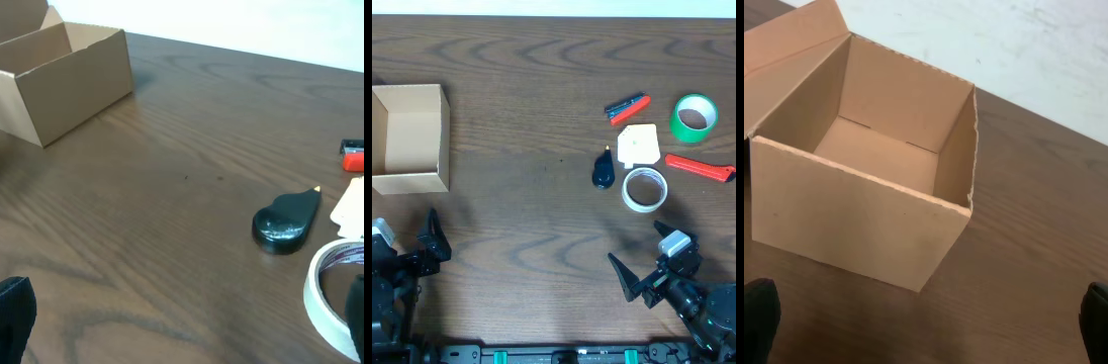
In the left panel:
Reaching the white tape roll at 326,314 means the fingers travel 9.1 cm to the right, 9.9 cm down and 8.9 cm forward.
